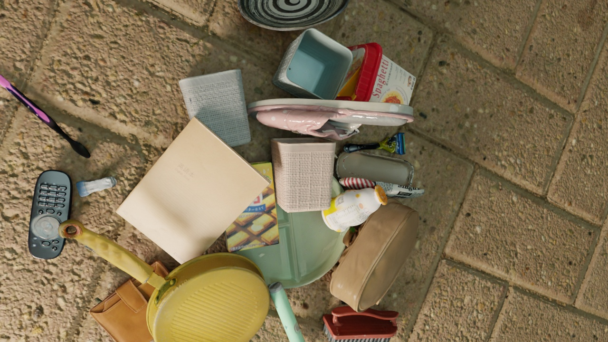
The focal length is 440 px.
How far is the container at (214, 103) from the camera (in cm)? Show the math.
Edges: (218, 72), (232, 147)
Physical span across the view ~ 12.0 cm
Span in the image = sqrt((232 - 218)**2 + (147 - 72)**2) = 76 px
Distance from the camera = focal length * physical span / span in the image = 440 * 12.0 / 76 = 69.5 cm
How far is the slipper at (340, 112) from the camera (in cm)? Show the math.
Edges: (247, 112), (414, 120)
Physical span across the view ~ 25.7 cm
Span in the image = sqrt((414 - 247)**2 + (120 - 112)**2) = 167 px
Distance from the camera = focal length * physical span / span in the image = 440 * 25.7 / 167 = 67.7 cm
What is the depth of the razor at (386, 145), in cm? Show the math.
Edges: (344, 145), (405, 145)
Physical span across the view ~ 11.2 cm
Span in the image = 405 - 344 = 61 px
Distance from the camera = focal length * physical span / span in the image = 440 * 11.2 / 61 = 80.8 cm
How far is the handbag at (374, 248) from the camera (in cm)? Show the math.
Edges: (405, 205), (346, 304)
Physical span across the view ~ 20.8 cm
Span in the image = sqrt((405 - 346)**2 + (304 - 205)**2) = 115 px
Distance from the camera = focal length * physical span / span in the image = 440 * 20.8 / 115 = 79.6 cm
